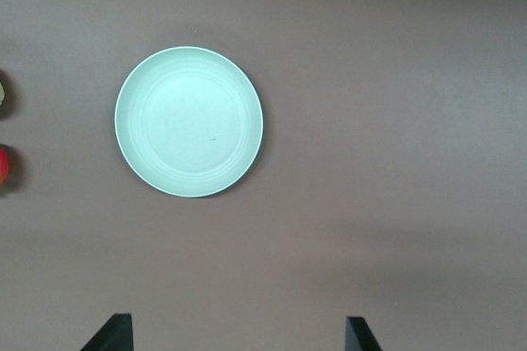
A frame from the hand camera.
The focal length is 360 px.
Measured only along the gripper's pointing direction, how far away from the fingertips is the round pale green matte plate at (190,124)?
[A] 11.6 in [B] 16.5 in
[B]
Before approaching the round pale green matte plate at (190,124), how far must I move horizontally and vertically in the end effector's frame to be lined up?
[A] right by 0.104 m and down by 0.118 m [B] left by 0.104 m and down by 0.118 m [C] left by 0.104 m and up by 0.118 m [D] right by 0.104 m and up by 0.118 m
[C]
